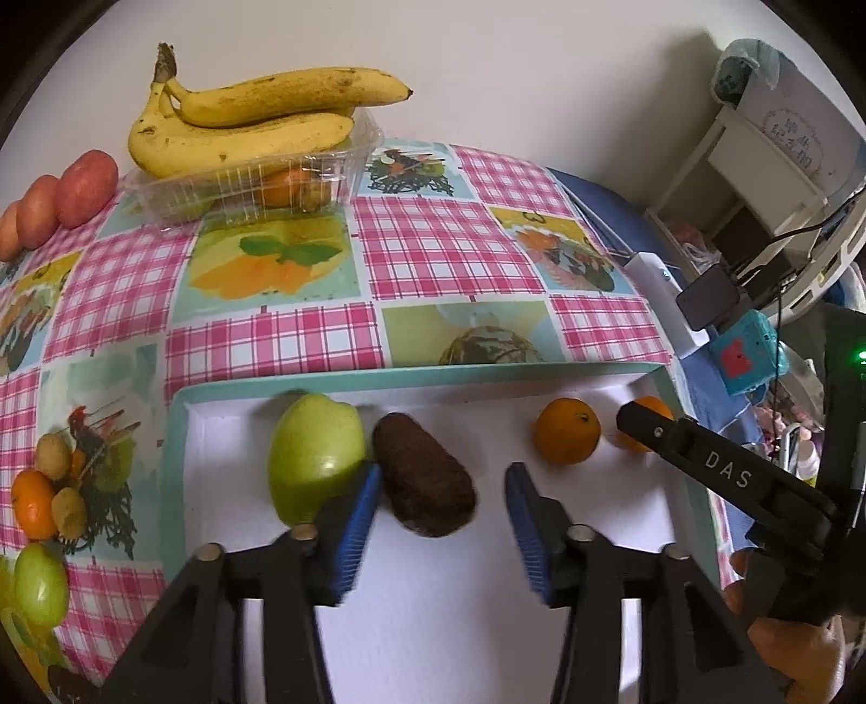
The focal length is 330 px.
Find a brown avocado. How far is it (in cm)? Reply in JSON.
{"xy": [424, 483], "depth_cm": 11.6}
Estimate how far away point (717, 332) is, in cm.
30.6
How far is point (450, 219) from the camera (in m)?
0.244
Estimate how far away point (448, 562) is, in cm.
13.5
